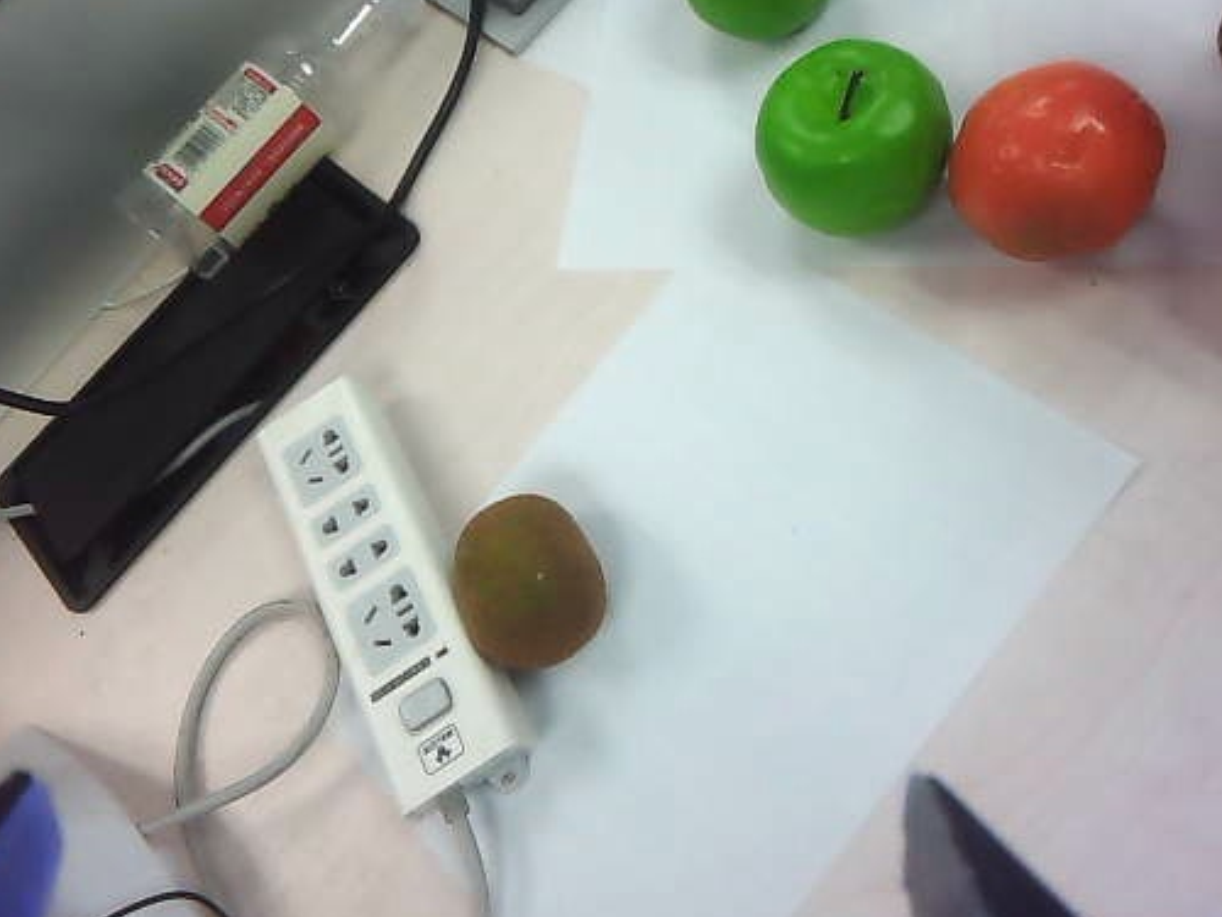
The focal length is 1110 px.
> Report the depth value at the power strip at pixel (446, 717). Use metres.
0.445 m
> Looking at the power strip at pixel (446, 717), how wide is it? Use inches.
2.2 in
